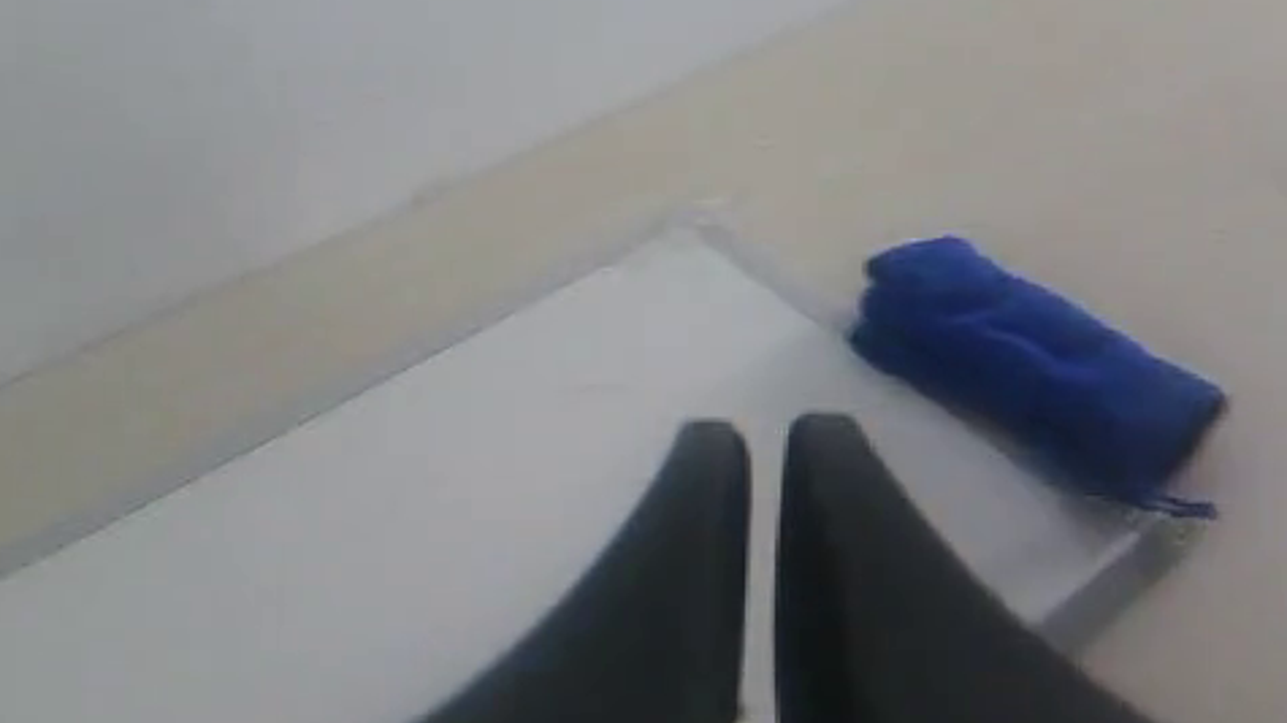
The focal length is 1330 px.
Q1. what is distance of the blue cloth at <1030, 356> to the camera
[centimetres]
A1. 55.9

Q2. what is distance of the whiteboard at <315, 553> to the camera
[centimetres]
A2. 53.7

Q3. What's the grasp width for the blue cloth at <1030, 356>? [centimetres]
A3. 6.4

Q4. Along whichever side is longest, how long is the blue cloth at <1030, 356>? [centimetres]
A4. 15.7

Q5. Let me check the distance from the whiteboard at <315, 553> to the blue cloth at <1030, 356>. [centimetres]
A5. 30.2

